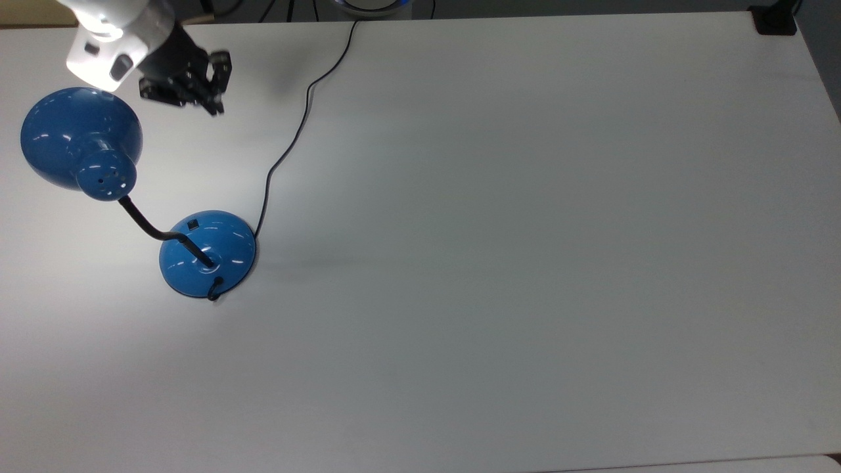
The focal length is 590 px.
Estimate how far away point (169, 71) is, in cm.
69.9
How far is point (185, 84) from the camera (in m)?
0.762
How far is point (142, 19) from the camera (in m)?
0.619
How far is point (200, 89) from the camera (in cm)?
77.1
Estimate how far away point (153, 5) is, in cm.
62.6
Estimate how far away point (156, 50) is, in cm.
67.0
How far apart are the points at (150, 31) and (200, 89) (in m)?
0.137
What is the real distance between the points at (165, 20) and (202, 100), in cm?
16.6
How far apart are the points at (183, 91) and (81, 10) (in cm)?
18.5
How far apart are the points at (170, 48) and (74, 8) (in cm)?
10.7
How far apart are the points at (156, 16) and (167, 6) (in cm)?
2.9
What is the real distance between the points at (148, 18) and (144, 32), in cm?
1.6
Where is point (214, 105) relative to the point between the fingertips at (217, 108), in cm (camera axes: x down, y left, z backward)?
0.1, -0.5, 2.5
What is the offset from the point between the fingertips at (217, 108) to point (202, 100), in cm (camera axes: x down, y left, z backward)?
-0.4, 0.7, 3.6
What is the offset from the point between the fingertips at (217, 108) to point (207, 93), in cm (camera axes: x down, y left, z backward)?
-0.9, -0.6, 5.3
